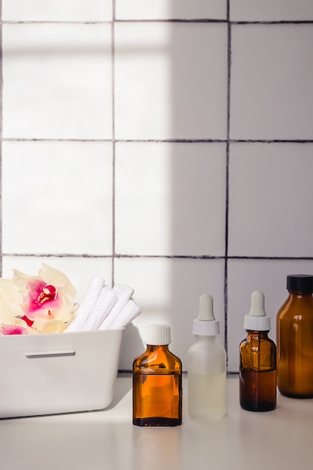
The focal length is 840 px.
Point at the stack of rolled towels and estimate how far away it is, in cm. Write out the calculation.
Location: (104, 307)
Edges: (64, 329), (133, 293)
Apparent span = sqrt((133 - 64)**2 + (329 - 293)**2) = 78 px
Physical span ~ 6.8 cm
Depth = focal length * physical span / apparent span = 840 * 6.8 / 78 = 73.2 cm
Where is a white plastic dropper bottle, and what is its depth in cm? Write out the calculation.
Location: (206, 367)
Edges: (206, 293), (207, 418)
Apparent span = sqrt((207 - 206)**2 + (418 - 293)**2) = 125 px
Physical span ~ 10.3 cm
Depth = focal length * physical span / apparent span = 840 * 10.3 / 125 = 69.2 cm
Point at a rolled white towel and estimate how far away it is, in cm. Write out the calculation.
Location: (86, 303)
Edges: (69, 332), (100, 277)
Apparent span = sqrt((100 - 69)**2 + (332 - 277)**2) = 63 px
Physical span ~ 5.6 cm
Depth = focal length * physical span / apparent span = 840 * 5.6 / 63 = 74.7 cm
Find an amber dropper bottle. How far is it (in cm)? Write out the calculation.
Location: (257, 360)
Edges: (257, 290), (257, 411)
Apparent span = 411 - 290 = 121 px
Physical span ~ 10.2 cm
Depth = focal length * physical span / apparent span = 840 * 10.2 / 121 = 70.8 cm
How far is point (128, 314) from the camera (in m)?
0.73
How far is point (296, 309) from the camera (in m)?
0.76
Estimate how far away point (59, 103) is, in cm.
82.9
